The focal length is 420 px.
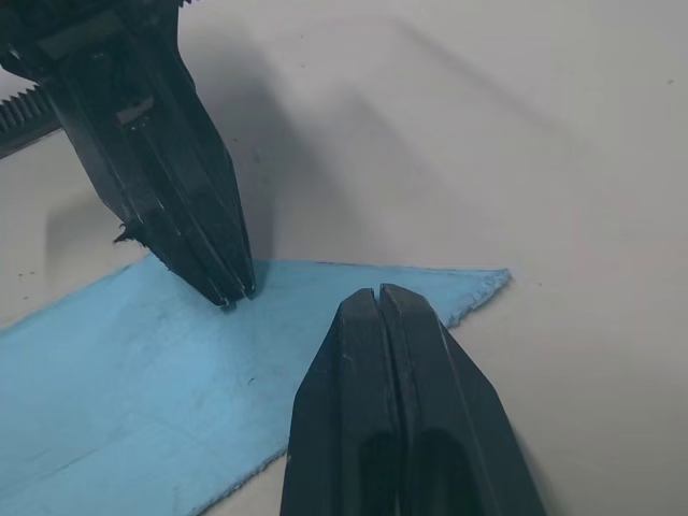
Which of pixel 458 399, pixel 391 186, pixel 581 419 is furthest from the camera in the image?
pixel 391 186

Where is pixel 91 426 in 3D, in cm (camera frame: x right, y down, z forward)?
(-5.9, 4.0, 9.7)

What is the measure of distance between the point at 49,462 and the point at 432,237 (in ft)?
0.35

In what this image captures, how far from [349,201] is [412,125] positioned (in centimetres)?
4.0

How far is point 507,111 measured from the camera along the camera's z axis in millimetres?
143

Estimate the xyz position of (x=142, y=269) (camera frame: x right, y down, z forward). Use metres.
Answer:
(-0.060, 0.004, 0.124)

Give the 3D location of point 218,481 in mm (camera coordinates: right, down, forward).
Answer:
(-25, 46, 85)

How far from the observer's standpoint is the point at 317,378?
0.07 meters

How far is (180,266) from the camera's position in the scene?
3.97 inches

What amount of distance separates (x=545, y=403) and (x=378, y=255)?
5.3cm

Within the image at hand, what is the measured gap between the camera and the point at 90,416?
99 mm

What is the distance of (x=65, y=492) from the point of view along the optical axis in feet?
0.29

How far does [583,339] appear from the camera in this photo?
0.311ft

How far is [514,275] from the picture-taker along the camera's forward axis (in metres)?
0.10

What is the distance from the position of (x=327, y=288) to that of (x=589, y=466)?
68 millimetres

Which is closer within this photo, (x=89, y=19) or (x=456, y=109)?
(x=89, y=19)

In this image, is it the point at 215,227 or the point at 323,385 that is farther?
the point at 215,227

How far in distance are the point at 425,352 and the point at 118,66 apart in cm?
9.7

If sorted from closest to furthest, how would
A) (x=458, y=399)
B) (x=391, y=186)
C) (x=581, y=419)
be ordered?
(x=458, y=399) < (x=581, y=419) < (x=391, y=186)

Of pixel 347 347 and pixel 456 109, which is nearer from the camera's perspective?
pixel 347 347

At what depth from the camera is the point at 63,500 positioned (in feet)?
0.29

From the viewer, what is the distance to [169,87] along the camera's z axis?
104 millimetres

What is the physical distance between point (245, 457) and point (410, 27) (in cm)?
18.2
